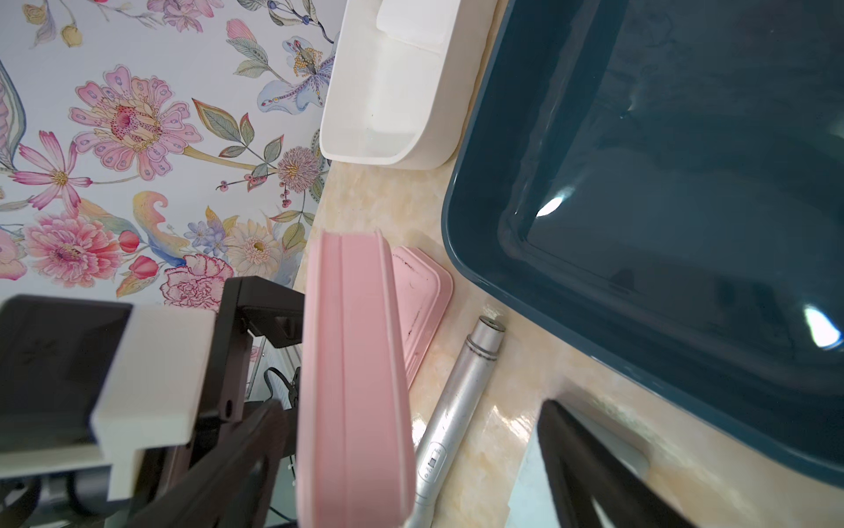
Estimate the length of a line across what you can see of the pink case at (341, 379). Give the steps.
True size ~ 2.7 cm
Endpoints: (302, 379), (405, 379)
Size in the image = 405 - 302 = 103 px
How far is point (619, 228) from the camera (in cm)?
21.0
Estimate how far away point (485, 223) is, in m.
0.252
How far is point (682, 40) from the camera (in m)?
0.195
